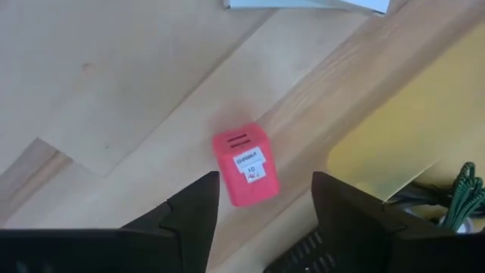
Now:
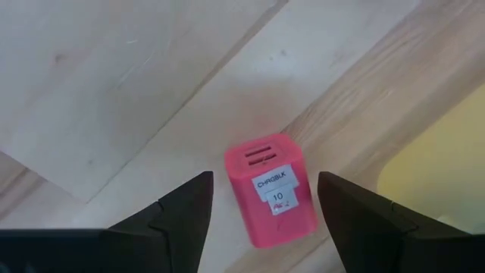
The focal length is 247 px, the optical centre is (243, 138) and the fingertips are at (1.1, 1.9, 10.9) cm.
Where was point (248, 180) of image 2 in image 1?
[230, 158]
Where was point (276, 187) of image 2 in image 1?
[250, 163]
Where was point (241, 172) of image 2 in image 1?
[224, 153]
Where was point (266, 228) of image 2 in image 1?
[243, 192]
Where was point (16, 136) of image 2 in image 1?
[50, 126]
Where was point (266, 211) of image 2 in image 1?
[243, 180]
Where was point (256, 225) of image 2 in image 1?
[236, 190]
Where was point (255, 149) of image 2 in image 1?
[234, 136]
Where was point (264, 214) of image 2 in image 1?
[242, 182]
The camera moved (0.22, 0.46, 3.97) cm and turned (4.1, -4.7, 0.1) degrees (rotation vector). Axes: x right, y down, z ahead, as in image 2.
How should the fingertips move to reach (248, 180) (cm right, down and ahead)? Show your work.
Match in image 1: (230, 158)
Lens distortion: small
Corrected for the turn = (230, 158) rotated by (-4.1, 4.7, -0.1) degrees = (250, 176)
Shift in y = 176 - 180 = -4 px, too small to triangulate
Estimated depth ≈ 9.7 cm
Right of the camera = (x - centre x) × depth / focal length = (248 - 243) × 9.7 / 247 = 0.2 cm
Down from the camera = (y - centre y) × depth / focal length = (180 - 138) × 9.7 / 247 = 1.6 cm
Offset = (right, down, depth) - fingertips = (0.2, 1.6, 9.7) - (1.1, 1.9, 10.9) = (-0.9, -0.3, -1.2) cm
Between the fingers? yes
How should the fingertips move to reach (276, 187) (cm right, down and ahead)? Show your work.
Match in image 1: (250, 163)
Lens distortion: small
Corrected for the turn = (250, 163) rotated by (-4.1, 4.7, -0.1) degrees = (271, 181)
Shift in y = 181 - 187 = -6 px, too small to triangulate
Estimated depth ≈ 9.9 cm
Right of the camera = (x - centre x) × depth / focal length = (276 - 243) × 9.9 / 247 = 1.3 cm
Down from the camera = (y - centre y) × depth / focal length = (187 - 138) × 9.9 / 247 = 2.0 cm
Offset = (right, down, depth) - fingertips = (1.3, 2.0, 9.9) - (1.1, 1.9, 10.9) = (0.2, 0.1, -1.0) cm
Between the fingers? yes
